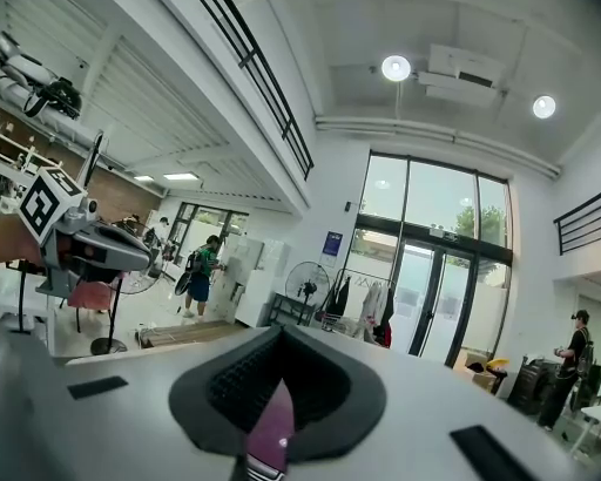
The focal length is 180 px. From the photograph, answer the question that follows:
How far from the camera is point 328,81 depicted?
3520mm

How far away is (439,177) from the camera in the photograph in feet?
11.28

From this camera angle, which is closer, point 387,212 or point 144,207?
point 387,212

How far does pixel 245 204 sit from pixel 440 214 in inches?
178.02

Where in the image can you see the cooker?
(267, 438)

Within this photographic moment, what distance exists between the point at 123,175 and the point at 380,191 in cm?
724.3

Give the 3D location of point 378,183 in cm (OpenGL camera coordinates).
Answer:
(178.3, 128.6, -381.2)

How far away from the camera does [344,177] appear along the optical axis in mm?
3811

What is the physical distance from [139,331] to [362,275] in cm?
366.4

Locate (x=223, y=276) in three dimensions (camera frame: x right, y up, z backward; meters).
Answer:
(-1.613, -0.760, -3.496)

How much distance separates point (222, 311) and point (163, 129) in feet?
11.60

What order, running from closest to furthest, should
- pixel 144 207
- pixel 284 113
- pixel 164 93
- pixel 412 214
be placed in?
pixel 164 93 < pixel 284 113 < pixel 412 214 < pixel 144 207

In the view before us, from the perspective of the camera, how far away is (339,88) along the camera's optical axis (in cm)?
374.0

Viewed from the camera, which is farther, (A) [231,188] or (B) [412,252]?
(A) [231,188]

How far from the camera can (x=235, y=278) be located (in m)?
3.41

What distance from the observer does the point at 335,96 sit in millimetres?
4011

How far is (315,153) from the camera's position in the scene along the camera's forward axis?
164.57 inches

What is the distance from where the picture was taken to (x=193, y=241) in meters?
4.86
